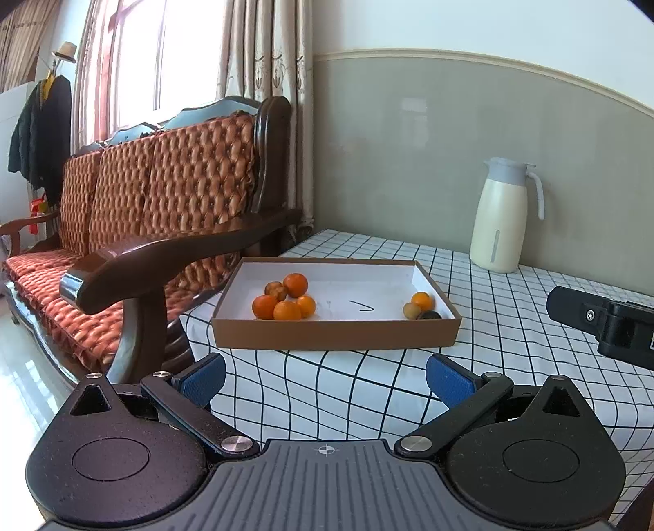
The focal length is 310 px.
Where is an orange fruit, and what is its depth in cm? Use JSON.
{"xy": [287, 310], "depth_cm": 41.6}
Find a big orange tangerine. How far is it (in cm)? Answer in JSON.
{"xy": [264, 303], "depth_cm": 43.6}
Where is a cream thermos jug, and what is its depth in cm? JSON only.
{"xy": [500, 221], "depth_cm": 61.3}
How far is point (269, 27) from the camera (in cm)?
69.0
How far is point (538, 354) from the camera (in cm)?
37.5
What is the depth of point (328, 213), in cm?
93.4
